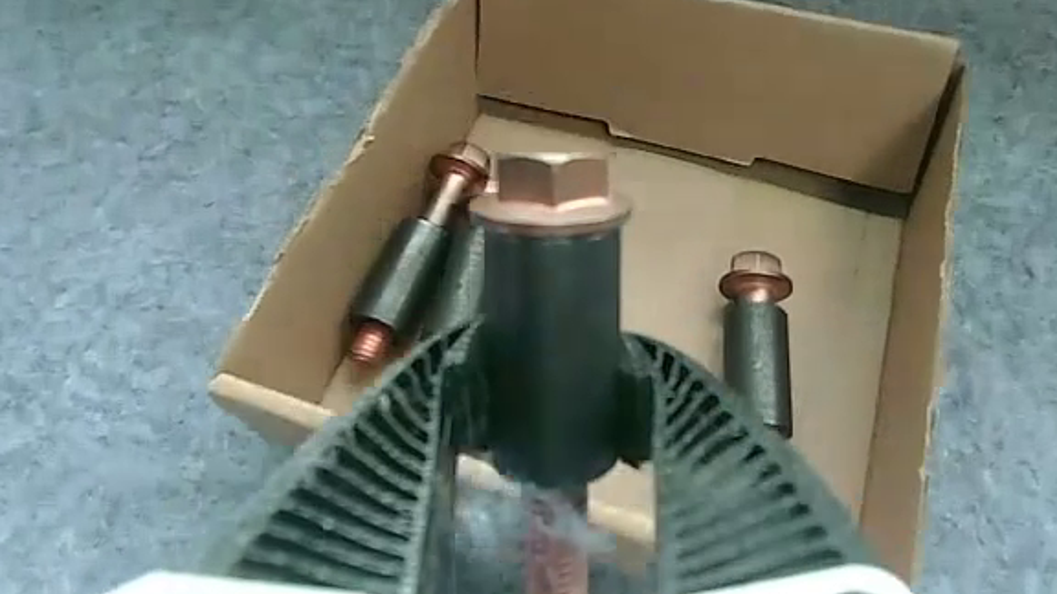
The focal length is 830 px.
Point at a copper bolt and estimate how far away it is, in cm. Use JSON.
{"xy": [756, 277], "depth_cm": 23.0}
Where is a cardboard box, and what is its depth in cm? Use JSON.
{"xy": [793, 134], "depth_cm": 25.9}
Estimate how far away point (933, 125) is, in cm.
24.3
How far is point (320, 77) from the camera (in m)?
0.310
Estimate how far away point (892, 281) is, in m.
0.248
